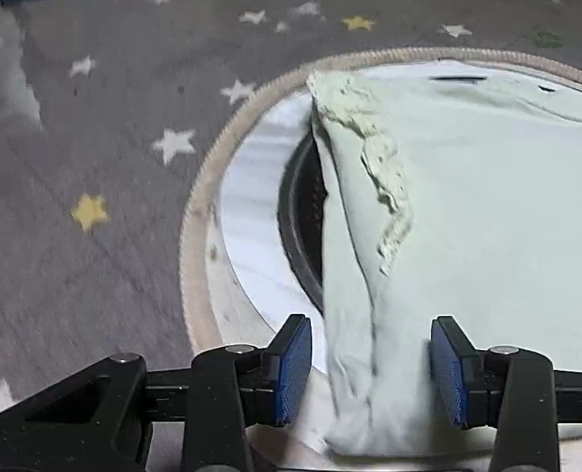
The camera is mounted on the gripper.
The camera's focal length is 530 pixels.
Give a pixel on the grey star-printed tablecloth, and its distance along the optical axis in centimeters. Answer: 13,156, 27.9 centimeters
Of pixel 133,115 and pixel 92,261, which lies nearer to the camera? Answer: Closer: pixel 92,261
